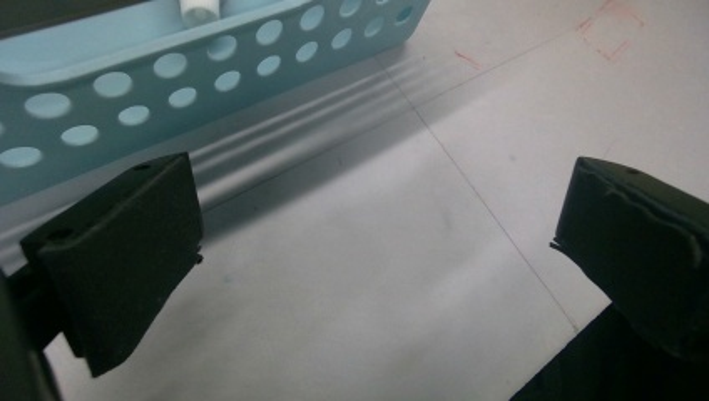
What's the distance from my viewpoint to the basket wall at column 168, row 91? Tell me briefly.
Approximately 0.107 meters.
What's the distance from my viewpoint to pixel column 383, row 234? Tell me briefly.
Approximately 0.134 meters.
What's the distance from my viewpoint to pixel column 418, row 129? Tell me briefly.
Approximately 0.154 meters.
